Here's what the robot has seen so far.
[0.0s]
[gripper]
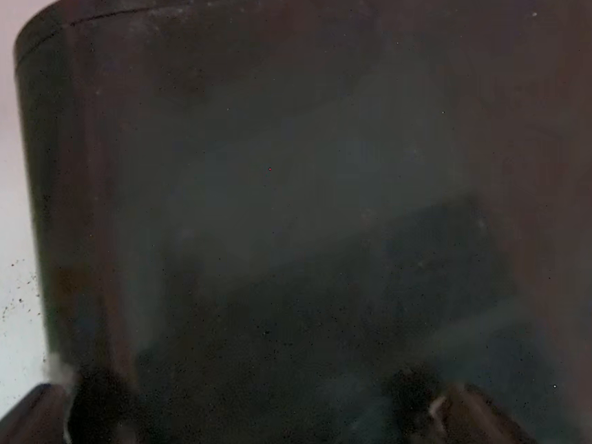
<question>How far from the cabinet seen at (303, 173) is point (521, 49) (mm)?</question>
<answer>78</answer>
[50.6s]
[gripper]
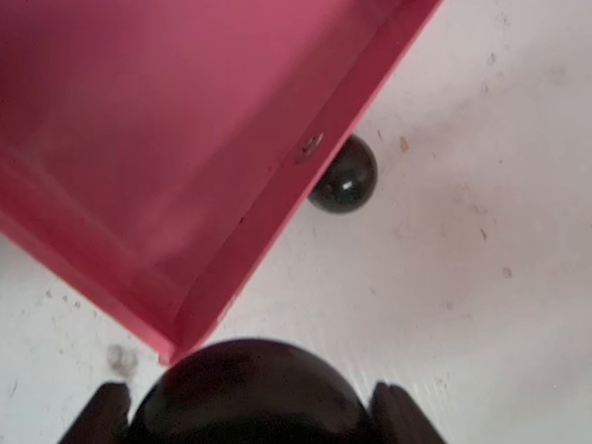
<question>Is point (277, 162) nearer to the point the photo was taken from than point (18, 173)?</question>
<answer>No.</answer>
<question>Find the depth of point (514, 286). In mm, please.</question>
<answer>236</answer>
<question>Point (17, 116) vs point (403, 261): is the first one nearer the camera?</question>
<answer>Yes.</answer>
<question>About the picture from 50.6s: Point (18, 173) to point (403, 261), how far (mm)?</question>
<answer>163</answer>
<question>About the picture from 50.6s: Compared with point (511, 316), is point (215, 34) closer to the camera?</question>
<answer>Yes.</answer>
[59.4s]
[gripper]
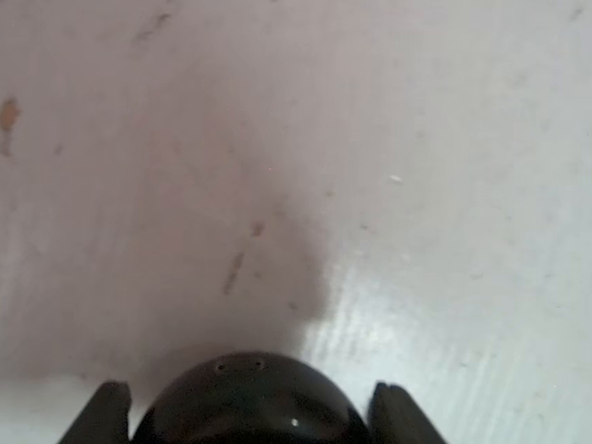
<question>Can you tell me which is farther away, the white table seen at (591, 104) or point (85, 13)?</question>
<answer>white table seen at (591, 104)</answer>
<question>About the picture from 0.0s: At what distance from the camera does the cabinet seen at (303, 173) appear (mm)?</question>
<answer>104</answer>
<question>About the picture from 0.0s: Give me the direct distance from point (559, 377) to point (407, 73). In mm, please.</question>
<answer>74</answer>
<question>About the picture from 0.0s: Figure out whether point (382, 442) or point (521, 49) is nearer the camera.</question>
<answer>point (382, 442)</answer>
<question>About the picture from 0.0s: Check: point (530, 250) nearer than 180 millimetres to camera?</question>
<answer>Yes.</answer>
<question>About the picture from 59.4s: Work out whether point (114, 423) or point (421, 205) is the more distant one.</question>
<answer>point (421, 205)</answer>
